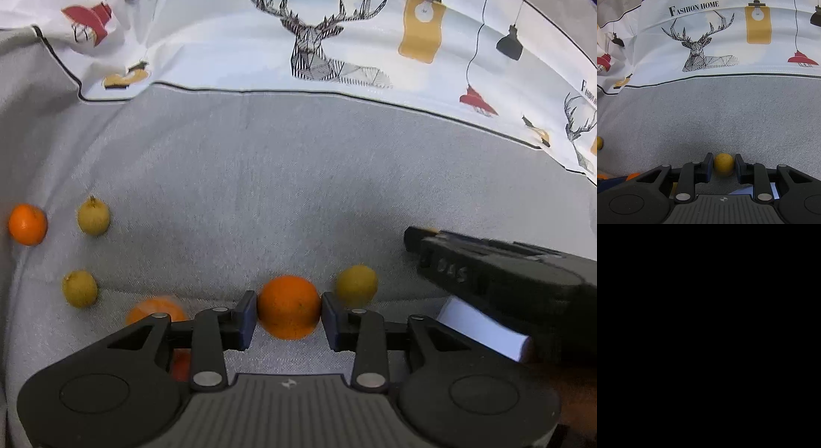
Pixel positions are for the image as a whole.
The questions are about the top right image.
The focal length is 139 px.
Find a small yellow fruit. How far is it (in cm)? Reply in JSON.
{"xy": [723, 166], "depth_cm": 13.0}
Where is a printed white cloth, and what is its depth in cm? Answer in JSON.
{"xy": [725, 40], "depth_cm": 30.2}
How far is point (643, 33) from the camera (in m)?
0.29
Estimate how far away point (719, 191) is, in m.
0.15
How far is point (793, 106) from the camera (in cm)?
20.2
